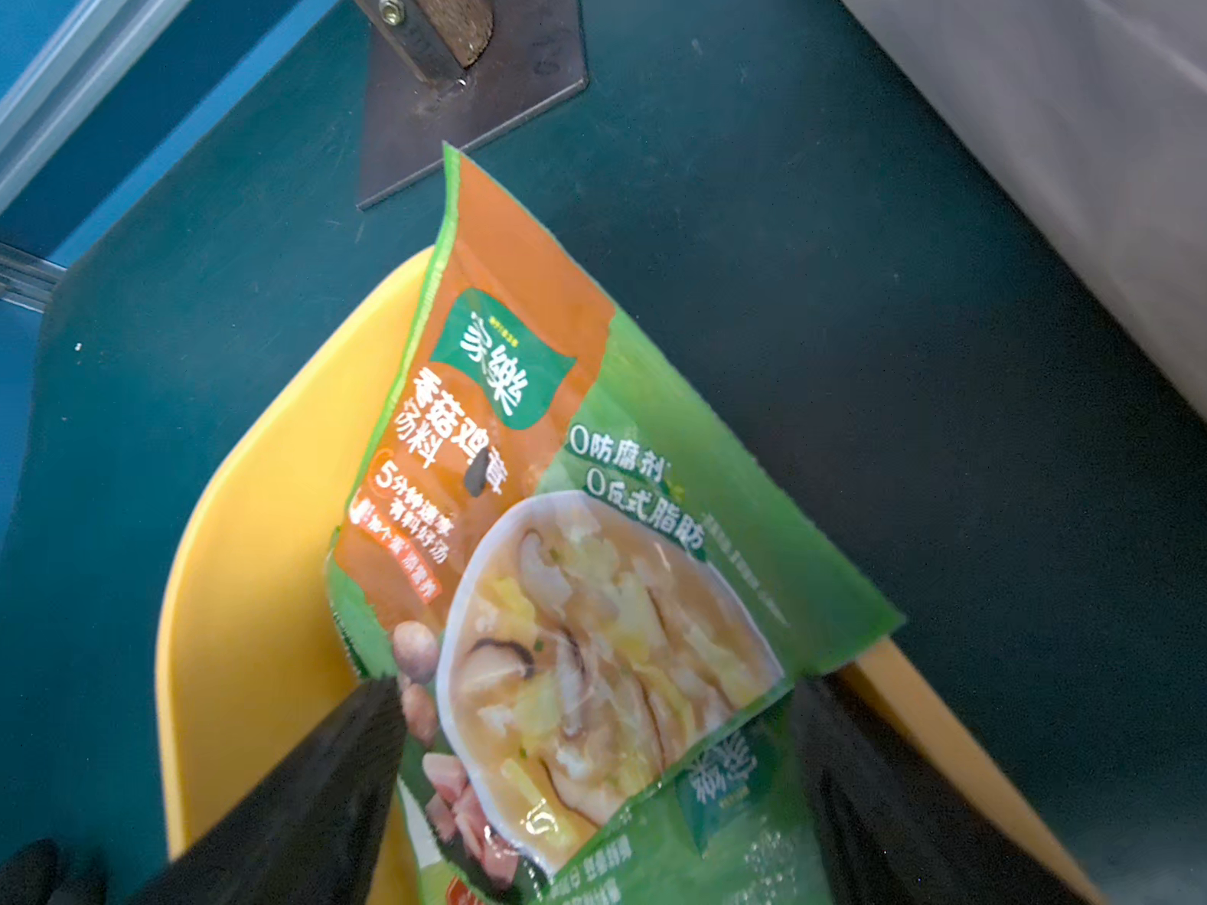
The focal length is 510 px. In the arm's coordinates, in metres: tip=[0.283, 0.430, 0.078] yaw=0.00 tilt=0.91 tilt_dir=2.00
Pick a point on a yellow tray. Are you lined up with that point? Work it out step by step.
Yellow tray: pixel (252, 673)
Going straight down, the gripper lands at: (696, 680)
Gap right in the picture ≈ -0.138 m
Gap up in the picture ≈ -0.002 m
Picture right, in the arm's axes = (cos(yaw), sin(yaw)) = (cos(0.00), sin(0.00)) = (1.000, 0.000)
Picture up, in the arm's axes = (-sin(yaw), cos(yaw)) = (0.000, 1.000)
Move = gap right × picture right + gap up × picture up = -0.138 × (1.000, 0.000) + (-0.002) × (0.000, 1.000) = (-0.138, -0.002) m
New position = tip + move = (0.283, 0.430) + (-0.138, -0.002) = (0.145, 0.428) m
Length of the move = √((-0.138)² + (-0.002)²) = 0.138 m
Lined up (within 0.02 m)? 0.138 ≥ 0.02, so no
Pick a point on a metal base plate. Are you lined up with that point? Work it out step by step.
Metal base plate: pixel (528, 70)
Going straight down, the gripper lands at: (696, 680)
Gap right in the picture ≈ -0.068 m
Gap up in the picture ≈ 0.257 m
Picture right, in the arm's axes = (cos(yaw), sin(yaw)) = (cos(0.00), sin(0.00)) = (1.000, 0.000)
Picture up, in the arm's axes = (-sin(yaw), cos(yaw)) = (0.000, 1.000)
Move = gap right × picture right + gap up × picture up = -0.068 × (1.000, 0.000) + 0.257 × (0.000, 1.000) = (-0.068, 0.257) m
New position = tip + move = (0.283, 0.430) + (-0.068, 0.257) = (0.215, 0.687) m
Length of the move = √((-0.068)² + 0.257²) = 0.266 m
Lined up (within 0.02 m)? 0.266 ≥ 0.02, so no
